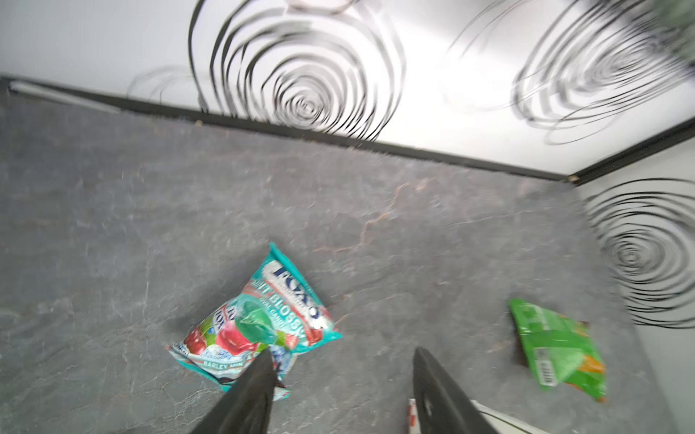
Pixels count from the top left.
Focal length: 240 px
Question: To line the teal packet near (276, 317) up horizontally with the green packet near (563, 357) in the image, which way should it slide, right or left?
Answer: right

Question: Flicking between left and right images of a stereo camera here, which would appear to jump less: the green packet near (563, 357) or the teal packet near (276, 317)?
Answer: the green packet

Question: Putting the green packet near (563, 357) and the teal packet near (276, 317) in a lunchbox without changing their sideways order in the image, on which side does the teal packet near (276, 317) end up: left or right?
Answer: left

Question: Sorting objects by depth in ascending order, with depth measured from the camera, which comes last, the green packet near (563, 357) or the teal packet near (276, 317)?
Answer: the green packet

